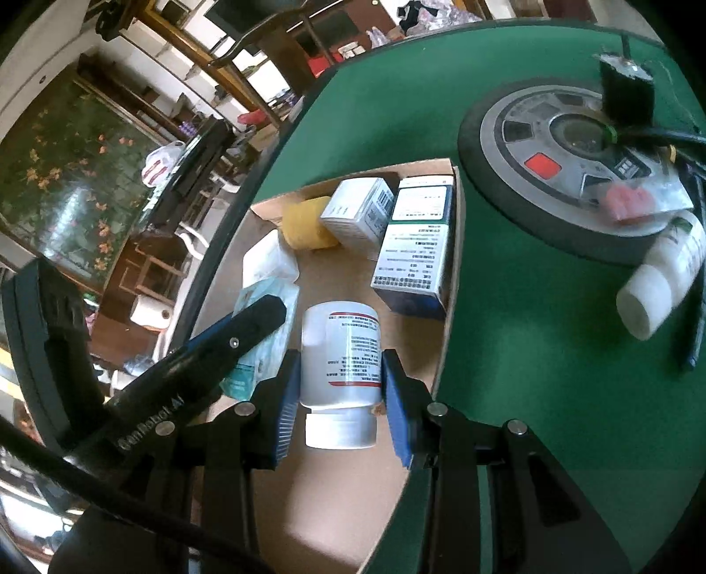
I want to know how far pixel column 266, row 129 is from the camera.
1.996m, roughly.
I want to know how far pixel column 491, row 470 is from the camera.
0.061m, roughly.
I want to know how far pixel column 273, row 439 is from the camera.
0.069m, roughly.
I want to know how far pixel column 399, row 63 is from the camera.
0.316m, roughly.
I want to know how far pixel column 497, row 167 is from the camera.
0.154m, roughly.
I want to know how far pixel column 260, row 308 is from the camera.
0.144m, roughly.
